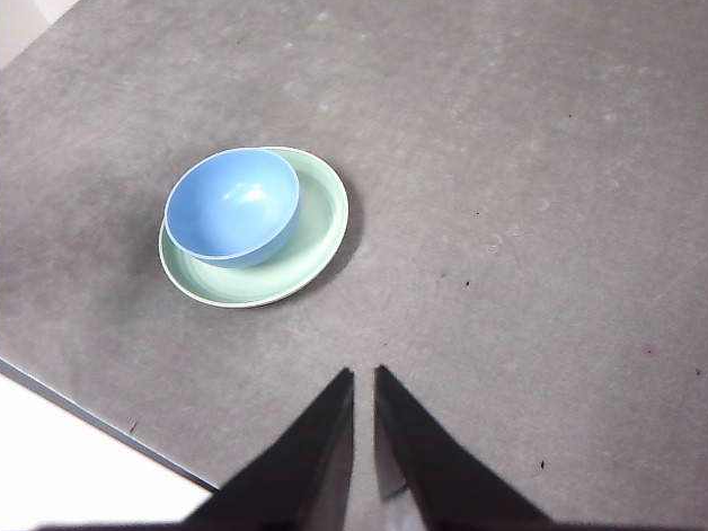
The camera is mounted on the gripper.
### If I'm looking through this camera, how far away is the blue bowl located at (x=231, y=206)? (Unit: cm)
54.5 cm

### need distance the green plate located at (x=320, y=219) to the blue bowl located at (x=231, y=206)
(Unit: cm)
9.8 cm

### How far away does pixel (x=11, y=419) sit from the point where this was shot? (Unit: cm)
48.1 cm

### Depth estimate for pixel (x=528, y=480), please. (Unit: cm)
38.9 cm

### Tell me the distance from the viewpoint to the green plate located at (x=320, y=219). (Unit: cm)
52.9 cm

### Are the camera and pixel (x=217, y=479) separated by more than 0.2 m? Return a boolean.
true

